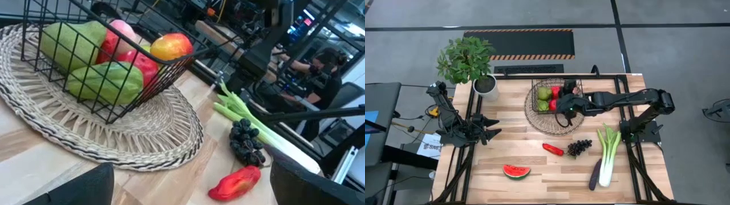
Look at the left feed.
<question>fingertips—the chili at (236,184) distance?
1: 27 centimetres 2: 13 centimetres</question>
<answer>1: 27 centimetres</answer>
